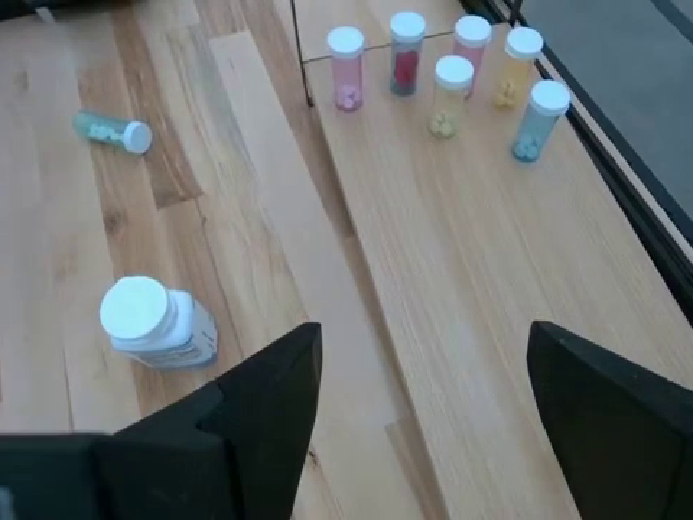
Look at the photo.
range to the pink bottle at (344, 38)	13.3 in
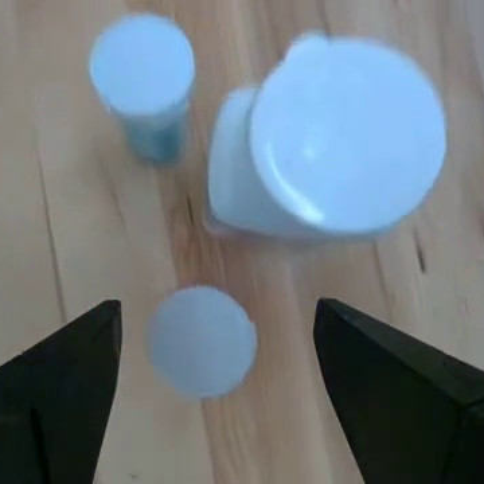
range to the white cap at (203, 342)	4.1 in
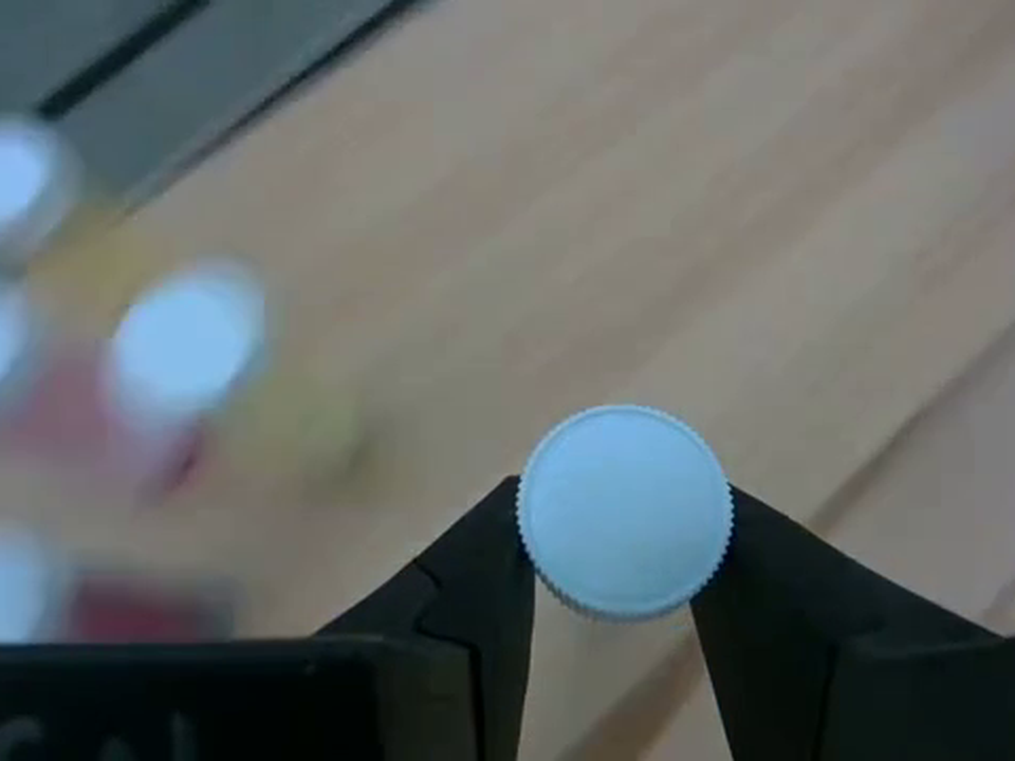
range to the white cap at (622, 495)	3.3 in
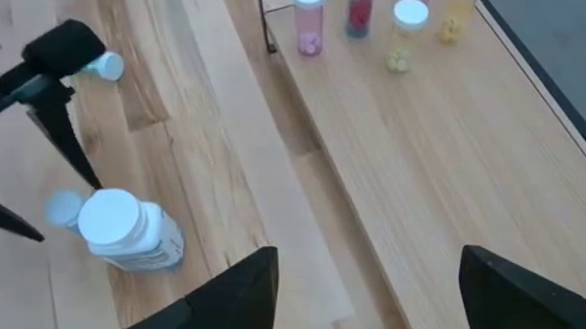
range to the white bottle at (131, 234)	10.6 in
